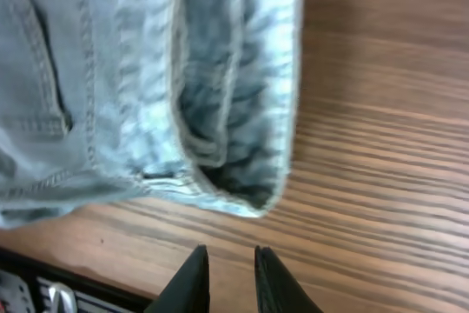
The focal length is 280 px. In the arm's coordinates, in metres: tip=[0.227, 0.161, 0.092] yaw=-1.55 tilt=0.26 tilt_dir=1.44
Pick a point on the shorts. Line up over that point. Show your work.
Shorts: pixel (222, 113)
Going straight down, the gripper lands at: (275, 159)
Offset right in the image: about -0.034 m
Offset up in the image: about 0.025 m
Image right, in the arm's axes = (cos(yaw), sin(yaw)) = (cos(-1.55), sin(-1.55)) = (0.021, -1.000)
Image up, in the arm's axes = (-sin(yaw), cos(yaw)) = (1.000, 0.021)
Move = offset right * image right + offset up * image up = -0.034 * (0.021, -1.000) + 0.025 * (1.000, 0.021) = (0.024, 0.035) m
New position = tip + move = (0.227, 0.161) + (0.024, 0.035) = (0.251, 0.196) m
Distance to move = sqrt(0.024^2 + 0.035^2) = 0.042 m
Already lined up (within 0.02 m)? 0.042 >= 0.02, so no
